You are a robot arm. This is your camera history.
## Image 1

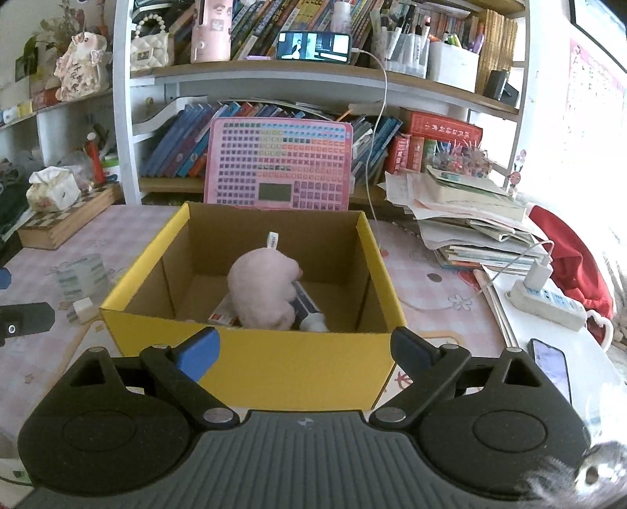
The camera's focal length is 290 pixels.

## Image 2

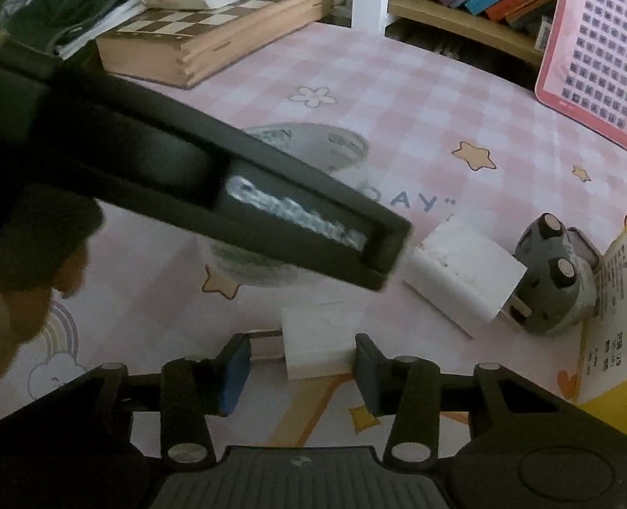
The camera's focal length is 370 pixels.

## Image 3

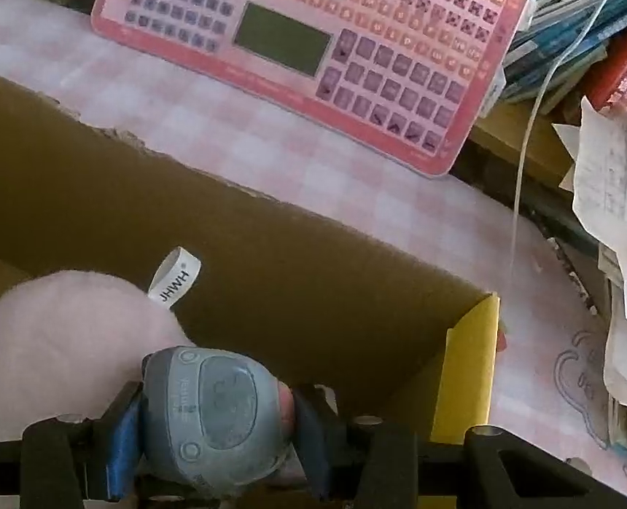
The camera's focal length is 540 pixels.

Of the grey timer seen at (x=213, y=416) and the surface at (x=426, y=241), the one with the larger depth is the surface at (x=426, y=241).
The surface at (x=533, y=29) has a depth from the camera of 40 cm.
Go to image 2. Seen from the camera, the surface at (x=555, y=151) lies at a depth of 28 cm.
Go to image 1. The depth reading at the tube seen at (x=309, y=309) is 33 cm.
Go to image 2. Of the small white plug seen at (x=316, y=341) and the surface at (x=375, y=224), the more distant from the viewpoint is the small white plug seen at (x=316, y=341).
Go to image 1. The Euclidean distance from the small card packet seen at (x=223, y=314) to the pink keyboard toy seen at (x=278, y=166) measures 37 cm.
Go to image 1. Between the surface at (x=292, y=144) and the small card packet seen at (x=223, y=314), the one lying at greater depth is the surface at (x=292, y=144).
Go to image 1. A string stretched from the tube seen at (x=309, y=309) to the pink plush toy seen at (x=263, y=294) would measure 6 cm.
